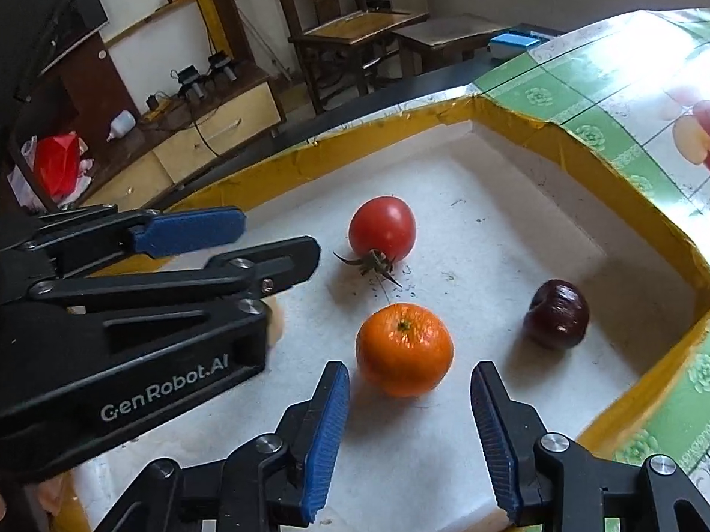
In a mirrored copy of this image, which would be further right, the red tomato seen at 382,227 or the dark plum?
(A) the dark plum (B) the red tomato
(B)

If I crop a thin strip at a time from the left side, which of the dark plum or the red tomato seen at 382,227 stays in the picture longer?
(A) the red tomato (B) the dark plum
(B)

